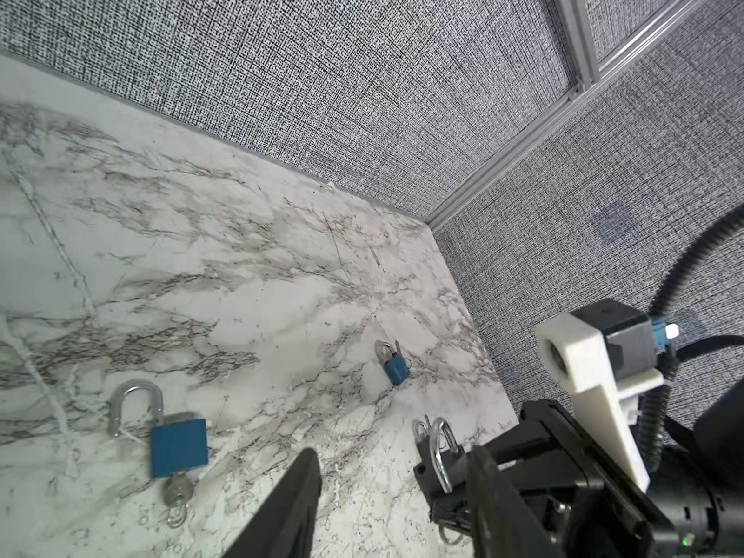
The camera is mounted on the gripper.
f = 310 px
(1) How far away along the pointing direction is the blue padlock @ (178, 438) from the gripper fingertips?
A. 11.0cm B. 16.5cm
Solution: A
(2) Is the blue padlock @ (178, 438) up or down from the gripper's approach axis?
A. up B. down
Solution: B
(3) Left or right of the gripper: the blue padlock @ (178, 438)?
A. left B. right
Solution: A
